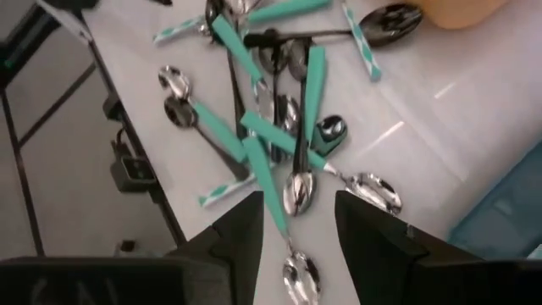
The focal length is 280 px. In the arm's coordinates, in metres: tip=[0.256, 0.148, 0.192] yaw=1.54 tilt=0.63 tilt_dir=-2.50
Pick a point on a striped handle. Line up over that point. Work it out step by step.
Striped handle: at (375, 73)
Going straight down, the gripper lands at: (360, 192)
Gap right in the image ≈ 0.021 m
Gap up in the image ≈ 0.127 m
Image right, in the arm's axes = (cos(yaw), sin(yaw)) = (cos(1.54), sin(1.54)) = (0.031, 1.000)
Image up, in the arm's axes = (-sin(yaw), cos(yaw)) = (-1.000, 0.031)
Move = gap right × image right + gap up × image up = 0.021 × (0.031, 1.000) + 0.127 × (-1.000, 0.031) = (-0.126, 0.025) m
Target = tip + move = (0.256, 0.148) + (-0.126, 0.025) = (0.130, 0.173) m
Length of the move = √((-0.126)² + 0.025²) = 0.128 m
Lined up before moving (within 0.02 m)? 0.128 ≥ 0.02, so no
